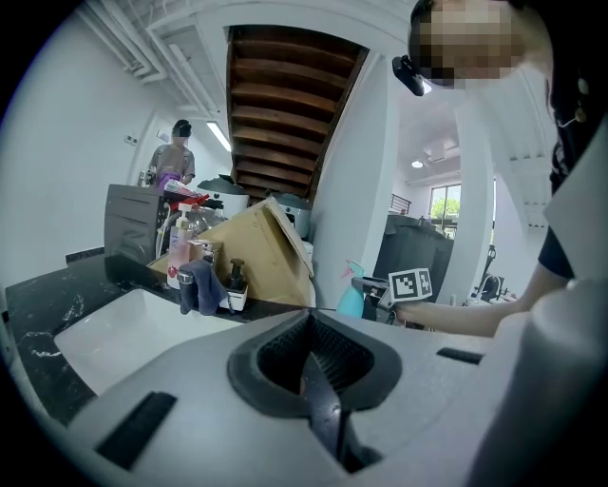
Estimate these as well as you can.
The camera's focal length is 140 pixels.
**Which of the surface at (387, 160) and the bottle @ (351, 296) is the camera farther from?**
The surface at (387, 160) is the farther one.

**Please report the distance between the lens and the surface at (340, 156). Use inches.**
Roughly 56.8 inches.

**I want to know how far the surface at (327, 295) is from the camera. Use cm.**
The camera is 103.1 centimetres from the surface at (327, 295).

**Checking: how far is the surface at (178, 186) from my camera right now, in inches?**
Its depth is about 24.2 inches.

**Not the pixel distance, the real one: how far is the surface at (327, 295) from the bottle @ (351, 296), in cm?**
Estimated: 68.0 centimetres.

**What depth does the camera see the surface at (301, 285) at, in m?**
Roughly 0.477 metres from the viewpoint.

